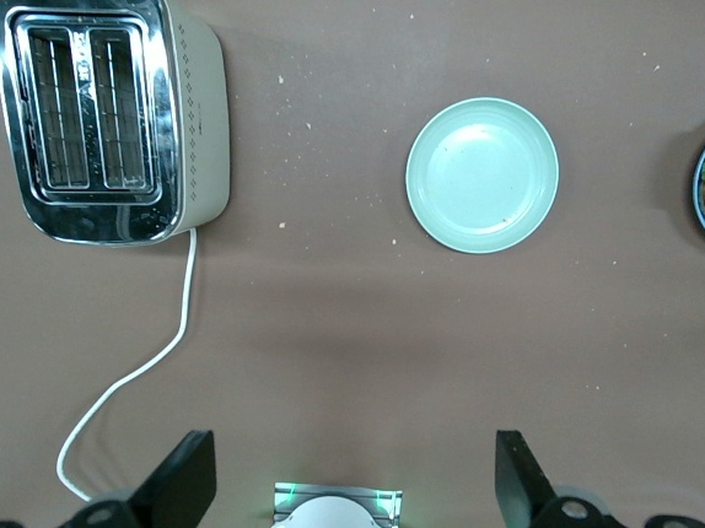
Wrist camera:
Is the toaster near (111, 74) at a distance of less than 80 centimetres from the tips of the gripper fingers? Yes
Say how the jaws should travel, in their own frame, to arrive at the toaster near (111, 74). Left 24.7 centimetres; up 21.1 centimetres; forward 29.3 centimetres
